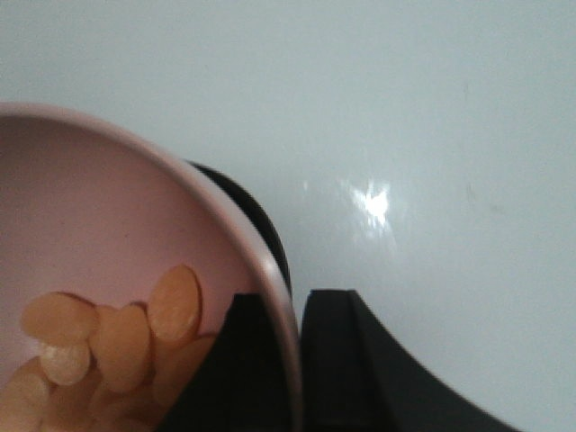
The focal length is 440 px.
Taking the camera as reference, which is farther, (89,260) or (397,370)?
(89,260)

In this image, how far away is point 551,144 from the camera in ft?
1.060

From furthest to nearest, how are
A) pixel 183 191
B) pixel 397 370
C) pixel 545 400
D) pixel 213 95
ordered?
pixel 213 95, pixel 545 400, pixel 183 191, pixel 397 370

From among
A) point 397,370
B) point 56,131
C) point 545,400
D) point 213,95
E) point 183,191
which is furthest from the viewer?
point 213,95

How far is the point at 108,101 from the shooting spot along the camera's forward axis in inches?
15.82

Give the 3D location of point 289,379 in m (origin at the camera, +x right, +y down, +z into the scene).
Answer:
(0.001, 0.033, 0.086)

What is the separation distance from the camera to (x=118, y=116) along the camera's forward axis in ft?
1.288

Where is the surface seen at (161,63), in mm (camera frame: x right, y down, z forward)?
(-115, -132, 415)

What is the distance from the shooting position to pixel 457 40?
1.251ft

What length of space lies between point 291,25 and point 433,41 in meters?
0.129

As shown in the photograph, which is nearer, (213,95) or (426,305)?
(426,305)

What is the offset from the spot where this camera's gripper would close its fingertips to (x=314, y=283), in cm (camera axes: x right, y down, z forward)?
(1.6, 2.0, 17.9)

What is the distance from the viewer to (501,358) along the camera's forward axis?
26.0 cm

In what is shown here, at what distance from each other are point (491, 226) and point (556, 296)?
5.6 centimetres

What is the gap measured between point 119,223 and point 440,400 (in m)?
0.104

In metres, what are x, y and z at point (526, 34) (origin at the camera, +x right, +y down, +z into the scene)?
(0.202, -0.143, 0.375)

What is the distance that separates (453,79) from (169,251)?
306 mm

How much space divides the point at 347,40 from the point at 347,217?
0.178 metres

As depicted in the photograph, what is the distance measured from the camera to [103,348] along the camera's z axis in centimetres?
14.9

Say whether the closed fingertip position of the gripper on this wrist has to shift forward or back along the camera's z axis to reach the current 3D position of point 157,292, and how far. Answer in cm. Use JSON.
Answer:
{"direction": "forward", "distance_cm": 2.4}

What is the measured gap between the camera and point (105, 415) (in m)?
0.148

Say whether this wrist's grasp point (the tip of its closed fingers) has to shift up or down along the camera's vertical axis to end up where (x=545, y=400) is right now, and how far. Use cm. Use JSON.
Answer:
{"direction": "down", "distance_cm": 7.6}

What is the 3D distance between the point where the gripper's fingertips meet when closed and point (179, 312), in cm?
4.2

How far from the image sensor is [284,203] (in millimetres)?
328

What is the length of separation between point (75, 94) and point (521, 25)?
1.309 feet

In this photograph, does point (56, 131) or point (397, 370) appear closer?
point (397, 370)

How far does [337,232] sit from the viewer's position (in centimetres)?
31.1
